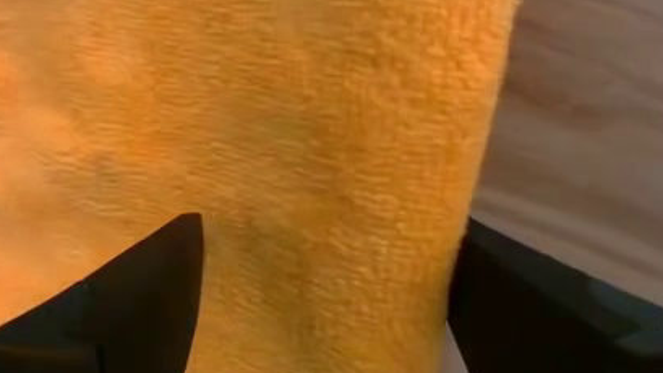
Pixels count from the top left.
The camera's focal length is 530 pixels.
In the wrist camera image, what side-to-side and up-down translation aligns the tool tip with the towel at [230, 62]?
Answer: 2.0 cm to the left and 3.3 cm up
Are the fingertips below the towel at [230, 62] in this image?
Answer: yes
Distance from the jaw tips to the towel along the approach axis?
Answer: 1.4 cm
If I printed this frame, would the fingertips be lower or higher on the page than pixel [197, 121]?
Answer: lower
